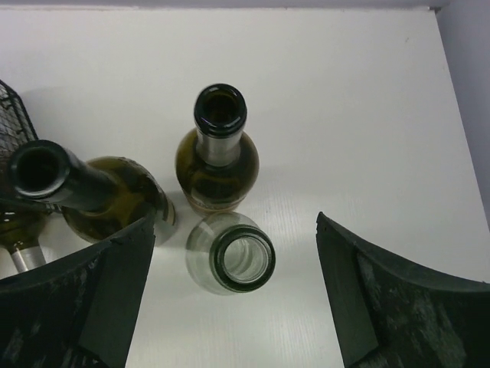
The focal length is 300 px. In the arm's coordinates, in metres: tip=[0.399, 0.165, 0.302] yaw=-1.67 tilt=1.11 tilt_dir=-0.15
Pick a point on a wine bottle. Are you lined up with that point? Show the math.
Wine bottle: at (21, 225)
Going straight down, the gripper lands at: (234, 225)
Gap right in the picture ≈ -0.236 m
Gap up in the picture ≈ 0.023 m
Picture right, in the arm's axes = (cos(yaw), sin(yaw)) = (cos(-1.67), sin(-1.67)) = (-0.099, -0.995)
Picture up, in the arm's axes = (-sin(yaw), cos(yaw)) = (0.995, -0.099)
Move = gap right · picture right + gap up · picture up = -0.236 · (-0.099, -0.995) + 0.023 · (0.995, -0.099) = (0.046, 0.233) m
Goal = tip + move = (0.399, 0.165) + (0.046, 0.233) = (0.445, 0.398) m
Length of the move = √(0.046² + 0.233²) = 0.237 m
Lined up (within 0.02 m)? 0.237 ≥ 0.02, so no
